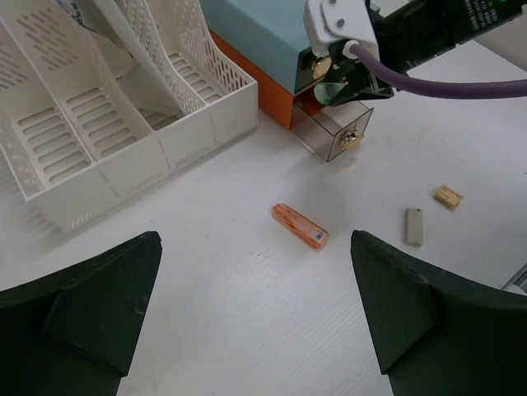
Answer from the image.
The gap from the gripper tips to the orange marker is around 28 cm.
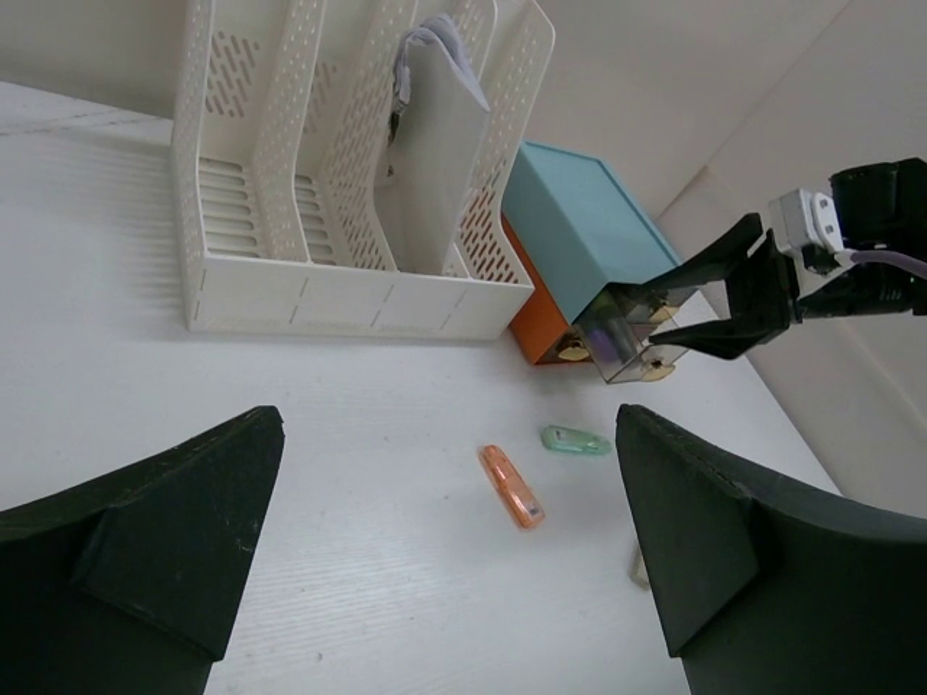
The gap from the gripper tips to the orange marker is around 39 cm.
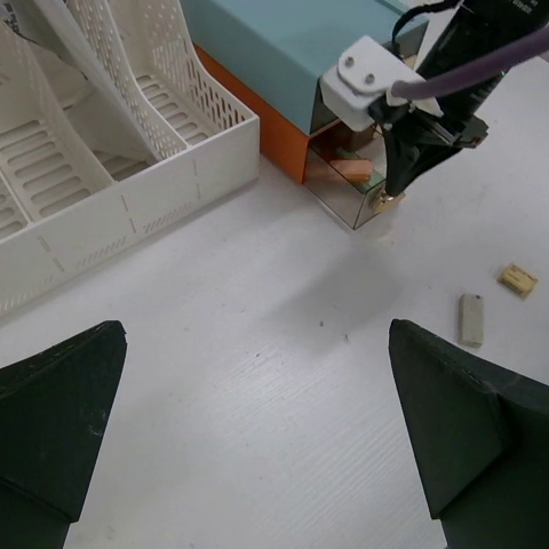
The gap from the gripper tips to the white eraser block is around 36 cm.
